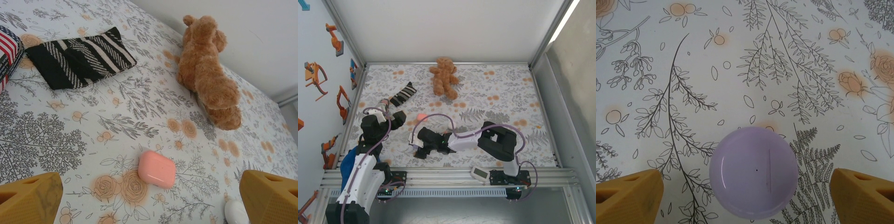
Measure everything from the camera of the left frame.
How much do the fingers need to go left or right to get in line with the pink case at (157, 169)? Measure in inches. Right 0.4 inches.
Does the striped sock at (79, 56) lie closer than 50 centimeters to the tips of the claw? Yes.
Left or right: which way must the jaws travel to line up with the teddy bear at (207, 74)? Right.
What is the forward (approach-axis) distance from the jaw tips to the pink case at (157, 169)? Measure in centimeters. 12.6 centimeters.
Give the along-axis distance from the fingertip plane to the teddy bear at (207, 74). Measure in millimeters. 273 millimeters.
